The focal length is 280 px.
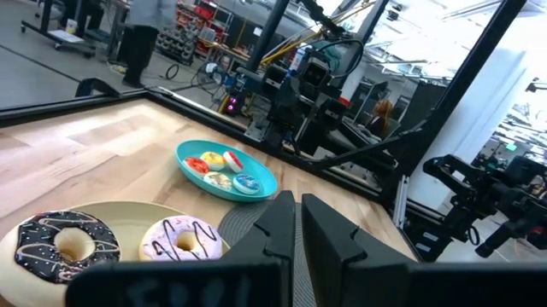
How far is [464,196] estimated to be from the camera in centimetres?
76.9

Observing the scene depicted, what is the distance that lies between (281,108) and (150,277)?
28.10 inches

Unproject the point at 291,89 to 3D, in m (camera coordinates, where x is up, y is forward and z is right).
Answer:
(0.169, 0.704, 0.040)

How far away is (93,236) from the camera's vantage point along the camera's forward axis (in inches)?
8.88

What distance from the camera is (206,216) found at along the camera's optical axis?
352 mm

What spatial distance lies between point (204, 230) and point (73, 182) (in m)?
0.156

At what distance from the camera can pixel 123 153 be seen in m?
0.389

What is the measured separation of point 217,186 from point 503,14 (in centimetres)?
75.2

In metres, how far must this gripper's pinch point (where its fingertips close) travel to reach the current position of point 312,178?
0.582

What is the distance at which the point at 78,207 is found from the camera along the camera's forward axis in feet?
0.854

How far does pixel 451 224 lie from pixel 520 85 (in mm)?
2903

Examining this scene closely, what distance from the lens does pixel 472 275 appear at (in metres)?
0.036

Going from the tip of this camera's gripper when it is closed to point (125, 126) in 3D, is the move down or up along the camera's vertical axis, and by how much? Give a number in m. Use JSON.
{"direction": "up", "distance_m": 0.069}

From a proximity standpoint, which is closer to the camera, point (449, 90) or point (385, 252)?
point (385, 252)

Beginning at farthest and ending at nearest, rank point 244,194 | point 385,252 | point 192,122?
point 192,122 > point 244,194 > point 385,252

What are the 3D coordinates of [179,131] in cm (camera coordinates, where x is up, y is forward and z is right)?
(4.8, 54.1, -18.9)

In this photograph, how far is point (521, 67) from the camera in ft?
8.901

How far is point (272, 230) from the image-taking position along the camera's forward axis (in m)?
0.072

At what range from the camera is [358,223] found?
56.5cm

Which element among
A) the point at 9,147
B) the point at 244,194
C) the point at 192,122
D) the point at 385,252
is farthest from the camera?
the point at 192,122

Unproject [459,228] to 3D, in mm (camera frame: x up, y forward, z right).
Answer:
(-209, 794, 532)

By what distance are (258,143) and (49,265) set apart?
532 millimetres

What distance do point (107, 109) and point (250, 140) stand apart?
0.319m

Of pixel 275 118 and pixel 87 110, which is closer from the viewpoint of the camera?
pixel 87 110

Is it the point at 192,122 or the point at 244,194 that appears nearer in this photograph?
the point at 244,194

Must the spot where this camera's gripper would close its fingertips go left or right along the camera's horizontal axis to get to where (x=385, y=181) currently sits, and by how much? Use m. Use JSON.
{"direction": "right", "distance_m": 0.290}

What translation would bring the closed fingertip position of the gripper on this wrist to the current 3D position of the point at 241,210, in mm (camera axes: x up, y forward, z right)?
(-59, 290, -60)
